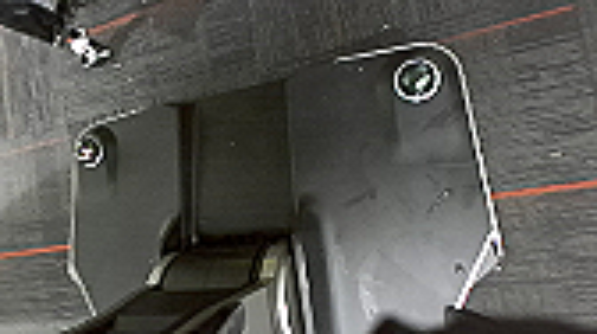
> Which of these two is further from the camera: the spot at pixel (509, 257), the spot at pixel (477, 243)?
the spot at pixel (509, 257)
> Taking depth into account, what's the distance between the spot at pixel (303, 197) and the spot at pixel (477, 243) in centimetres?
22.1 centimeters
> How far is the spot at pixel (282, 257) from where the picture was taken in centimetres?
37.7 centimeters
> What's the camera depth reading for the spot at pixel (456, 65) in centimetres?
39.6 centimeters
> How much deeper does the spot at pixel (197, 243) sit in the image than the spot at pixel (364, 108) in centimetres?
7.0 centimeters
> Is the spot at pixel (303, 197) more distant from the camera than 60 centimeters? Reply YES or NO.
NO
